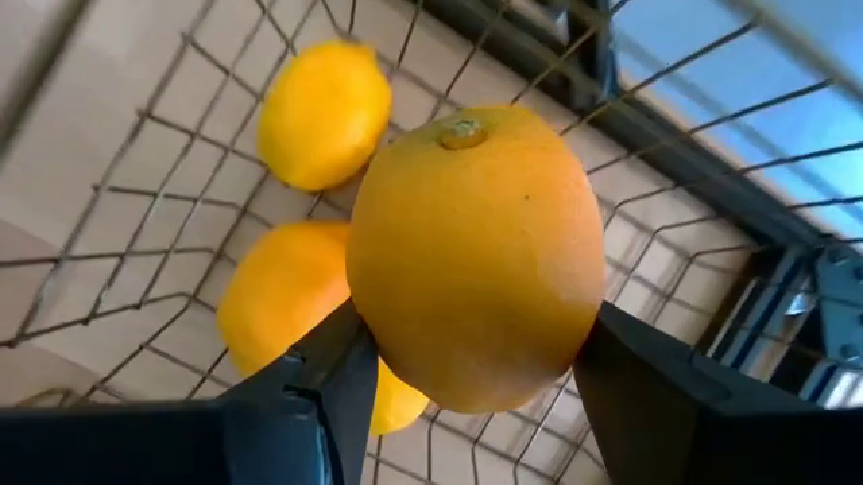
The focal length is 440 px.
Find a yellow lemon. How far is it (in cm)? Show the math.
Pixel: (325, 112)
Endpoints: (284, 182), (366, 46)
Size in pixels = sqrt((366 - 284)^2 + (182 - 46)^2) = 159 px
Real size ≈ 7.1 cm
Depth = focal length * real size / size in pixels = 440 * 7.1 / 159 = 19.6 cm
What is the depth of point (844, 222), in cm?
25.2
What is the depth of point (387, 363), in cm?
9.4
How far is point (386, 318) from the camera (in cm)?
8.7
